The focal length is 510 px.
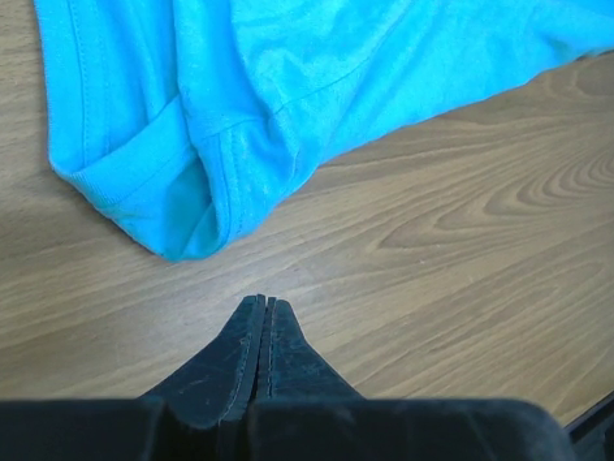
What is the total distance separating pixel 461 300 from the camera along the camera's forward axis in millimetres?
319

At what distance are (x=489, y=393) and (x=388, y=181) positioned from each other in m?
0.17

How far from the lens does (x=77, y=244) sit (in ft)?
0.63

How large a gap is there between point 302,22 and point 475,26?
0.12 m

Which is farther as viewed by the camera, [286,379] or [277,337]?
[277,337]

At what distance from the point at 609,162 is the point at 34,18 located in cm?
41.1

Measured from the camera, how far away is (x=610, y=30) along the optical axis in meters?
0.37

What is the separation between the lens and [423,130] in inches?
11.66

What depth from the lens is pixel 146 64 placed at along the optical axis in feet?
0.64

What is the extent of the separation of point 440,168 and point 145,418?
28.8 centimetres

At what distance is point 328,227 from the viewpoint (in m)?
0.26

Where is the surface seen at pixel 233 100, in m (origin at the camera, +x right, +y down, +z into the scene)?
(-0.029, -0.051, 0.204)

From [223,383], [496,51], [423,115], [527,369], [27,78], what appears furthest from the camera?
[527,369]

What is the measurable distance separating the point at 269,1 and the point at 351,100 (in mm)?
57

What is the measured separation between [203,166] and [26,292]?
0.273ft

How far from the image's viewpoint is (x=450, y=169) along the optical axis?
310 mm

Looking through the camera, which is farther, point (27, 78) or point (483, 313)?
point (483, 313)

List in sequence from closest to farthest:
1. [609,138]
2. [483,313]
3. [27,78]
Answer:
[27,78] < [483,313] < [609,138]

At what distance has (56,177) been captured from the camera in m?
0.19

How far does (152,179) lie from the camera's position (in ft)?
0.64

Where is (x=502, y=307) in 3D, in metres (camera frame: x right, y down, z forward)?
(0.131, 0.052, 0.343)

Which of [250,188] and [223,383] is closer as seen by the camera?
[223,383]

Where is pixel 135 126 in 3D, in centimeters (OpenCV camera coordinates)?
(-6.8, -4.1, 20.0)
